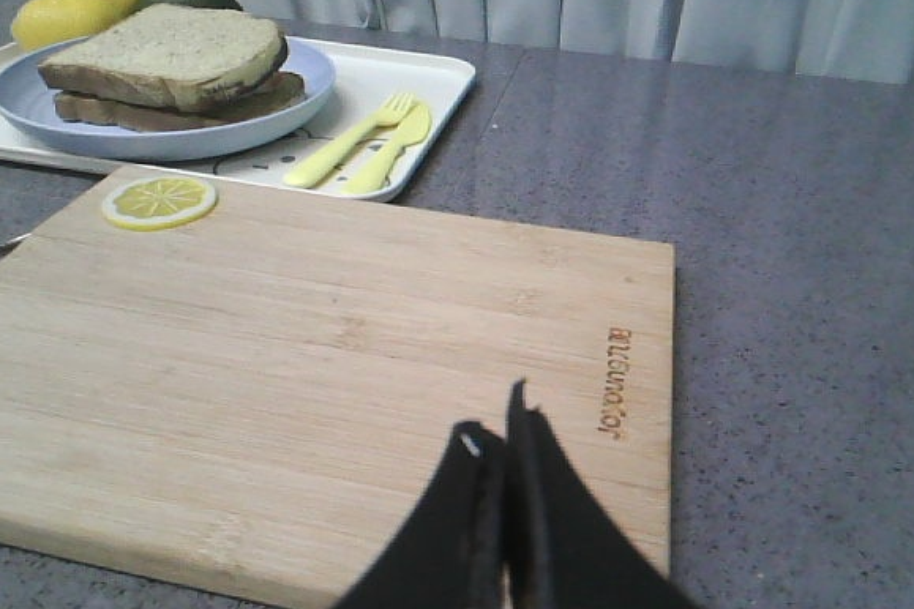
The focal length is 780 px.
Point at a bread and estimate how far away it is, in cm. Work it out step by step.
Location: (179, 57)
Opposite edges: (65, 48), (279, 66)
Span in the image = sqrt((279 - 65)**2 + (66 - 48)**2) = 215 px
True span ~ 14.5 cm
Distance = focal length * true span / span in the image = 780 * 14.5 / 215 = 52.6 cm
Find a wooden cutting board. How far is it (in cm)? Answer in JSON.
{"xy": [228, 393], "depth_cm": 31.3}
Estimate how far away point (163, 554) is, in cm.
25.4
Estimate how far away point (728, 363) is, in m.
0.368
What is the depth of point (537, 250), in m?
0.413
